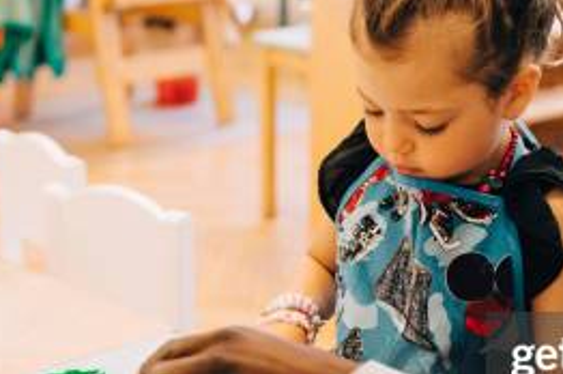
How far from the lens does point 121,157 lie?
4.83 metres

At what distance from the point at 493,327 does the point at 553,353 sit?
71 millimetres

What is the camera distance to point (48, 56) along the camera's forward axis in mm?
4981

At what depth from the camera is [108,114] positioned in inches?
198

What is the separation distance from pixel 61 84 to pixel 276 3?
2.34 metres

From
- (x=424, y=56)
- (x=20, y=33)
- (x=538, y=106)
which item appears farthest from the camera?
(x=20, y=33)

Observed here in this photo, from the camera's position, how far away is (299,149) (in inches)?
197

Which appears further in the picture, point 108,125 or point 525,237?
point 108,125

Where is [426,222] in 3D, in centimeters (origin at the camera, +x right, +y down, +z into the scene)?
(14, 3, 125)

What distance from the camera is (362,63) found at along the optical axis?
122 cm

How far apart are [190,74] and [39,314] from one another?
3.89 metres

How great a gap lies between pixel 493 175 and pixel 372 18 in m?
0.20

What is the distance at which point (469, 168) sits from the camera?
4.04 feet

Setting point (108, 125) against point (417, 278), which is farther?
point (108, 125)

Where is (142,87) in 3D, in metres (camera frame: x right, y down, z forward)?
(-0.66, -0.47, 6.15)

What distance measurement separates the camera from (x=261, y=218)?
4.14 metres

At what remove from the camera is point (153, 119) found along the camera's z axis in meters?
5.47

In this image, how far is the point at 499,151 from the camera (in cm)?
126

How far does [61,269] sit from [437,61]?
34.1 inches

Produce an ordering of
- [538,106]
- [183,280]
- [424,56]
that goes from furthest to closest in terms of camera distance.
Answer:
[538,106]
[183,280]
[424,56]

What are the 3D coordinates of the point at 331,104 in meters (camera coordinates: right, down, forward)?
(0.14, -0.23, 3.63)

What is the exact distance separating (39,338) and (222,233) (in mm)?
2559

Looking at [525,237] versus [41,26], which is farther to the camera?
[41,26]
